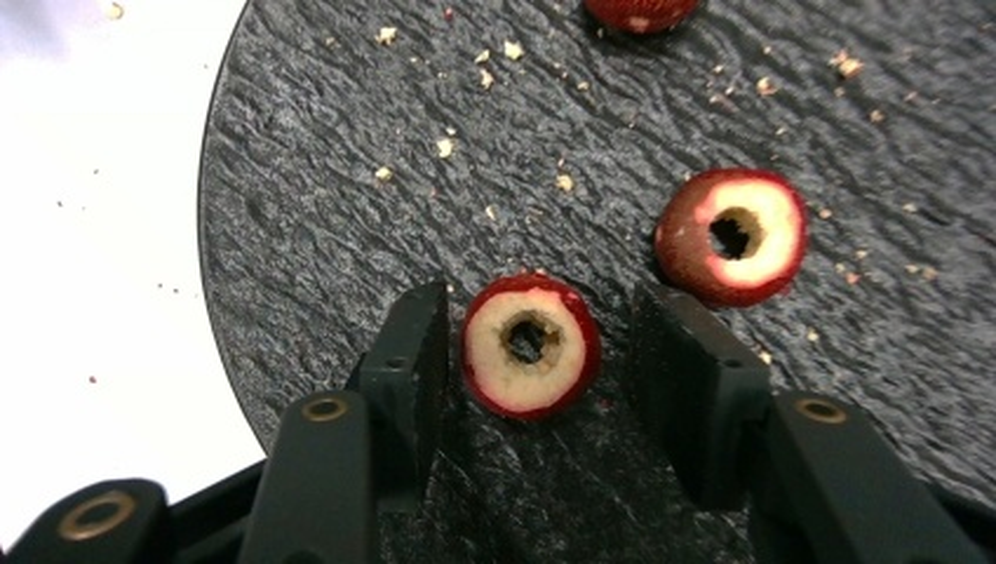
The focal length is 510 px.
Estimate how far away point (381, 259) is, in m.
0.13
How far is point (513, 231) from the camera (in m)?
0.12
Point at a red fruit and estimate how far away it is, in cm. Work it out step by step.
Position in the image: (529, 332)
Edges: (526, 276), (535, 417)
Span in pixels = √((535 - 526)² + (417 - 276)²) = 141 px
True span ≈ 2.9 cm
Depth = focal length · true span / span in pixels = 510 · 2.9 / 141 = 10.5 cm
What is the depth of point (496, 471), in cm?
11.7
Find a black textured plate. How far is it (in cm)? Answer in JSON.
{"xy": [623, 111], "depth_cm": 12.3}
